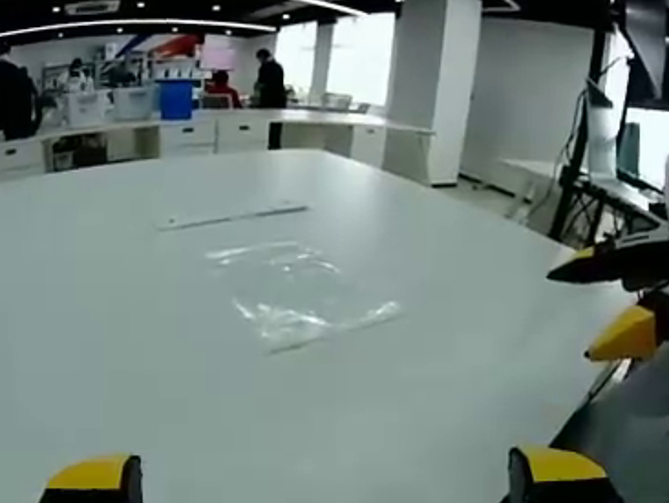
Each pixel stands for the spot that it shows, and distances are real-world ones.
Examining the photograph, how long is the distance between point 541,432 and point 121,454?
33.4 centimetres

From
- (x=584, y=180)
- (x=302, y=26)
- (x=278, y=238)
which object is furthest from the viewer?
(x=302, y=26)

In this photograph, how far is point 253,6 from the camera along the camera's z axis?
19.205ft

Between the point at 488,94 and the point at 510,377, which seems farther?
the point at 488,94

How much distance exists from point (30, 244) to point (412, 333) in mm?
576

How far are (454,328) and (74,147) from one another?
4.952 meters

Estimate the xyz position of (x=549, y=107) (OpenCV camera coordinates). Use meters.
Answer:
(2.582, -1.773, 3.913)

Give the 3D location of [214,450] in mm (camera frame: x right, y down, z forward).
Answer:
(-82, 136, 232)

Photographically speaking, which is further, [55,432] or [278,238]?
[278,238]

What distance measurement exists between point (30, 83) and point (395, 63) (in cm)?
393.1

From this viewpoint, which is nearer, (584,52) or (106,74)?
(584,52)

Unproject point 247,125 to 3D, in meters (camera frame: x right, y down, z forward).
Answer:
(-0.597, -0.885, 2.552)

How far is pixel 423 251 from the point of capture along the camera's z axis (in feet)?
2.010

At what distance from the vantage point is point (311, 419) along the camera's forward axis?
0.273 metres

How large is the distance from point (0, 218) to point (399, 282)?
0.756m

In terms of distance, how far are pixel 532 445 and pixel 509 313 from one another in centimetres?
22.0

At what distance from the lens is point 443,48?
3.786 meters

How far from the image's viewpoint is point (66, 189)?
29.05 inches

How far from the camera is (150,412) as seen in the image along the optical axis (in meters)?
0.251

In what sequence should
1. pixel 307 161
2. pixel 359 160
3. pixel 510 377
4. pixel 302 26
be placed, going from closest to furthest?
pixel 510 377 → pixel 307 161 → pixel 359 160 → pixel 302 26

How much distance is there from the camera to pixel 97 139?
157.42 inches

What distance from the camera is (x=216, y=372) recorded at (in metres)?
0.306

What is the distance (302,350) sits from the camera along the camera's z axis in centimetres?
35.1
